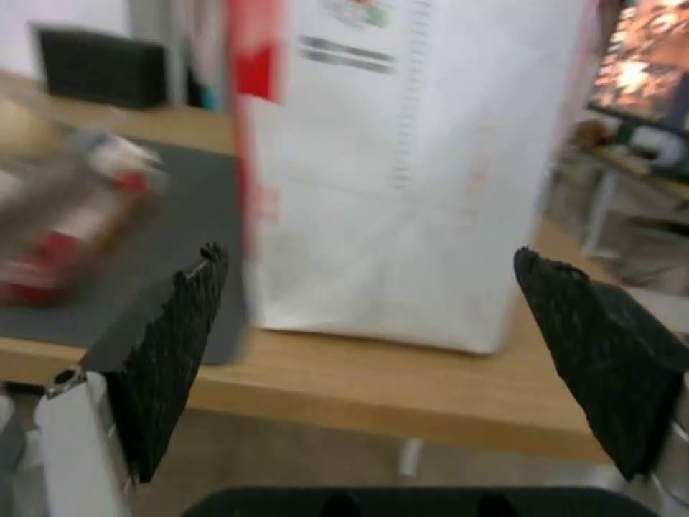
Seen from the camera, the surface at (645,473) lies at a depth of 7.9 cm.
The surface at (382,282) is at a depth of 26.4 cm.
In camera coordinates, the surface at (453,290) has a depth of 26.6 cm.
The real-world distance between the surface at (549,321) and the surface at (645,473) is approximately 3.6 cm.
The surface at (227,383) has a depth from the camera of 24.1 cm.
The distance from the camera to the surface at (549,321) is 10.7 cm.
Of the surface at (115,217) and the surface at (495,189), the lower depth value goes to the surface at (495,189).
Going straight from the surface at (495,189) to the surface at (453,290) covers 6.3 cm.
